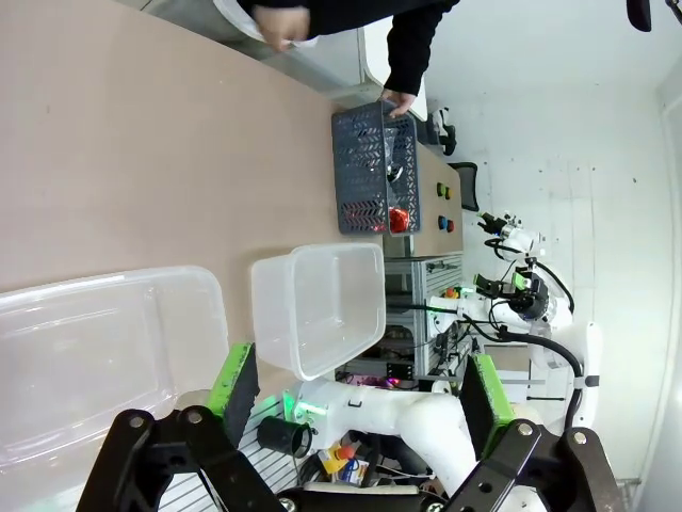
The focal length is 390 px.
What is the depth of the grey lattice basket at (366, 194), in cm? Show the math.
Real size ≈ 27.0 cm
Edges: (372, 104), (379, 231)
Apparent size = sqrt((379 - 372)^2 + (231 - 104)^2) = 127 px
Depth = focal length * real size / apparent size = 390 * 27.0 / 127 = 82.9 cm
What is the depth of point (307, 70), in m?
2.330
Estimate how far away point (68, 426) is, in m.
0.332
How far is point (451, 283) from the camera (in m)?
2.471
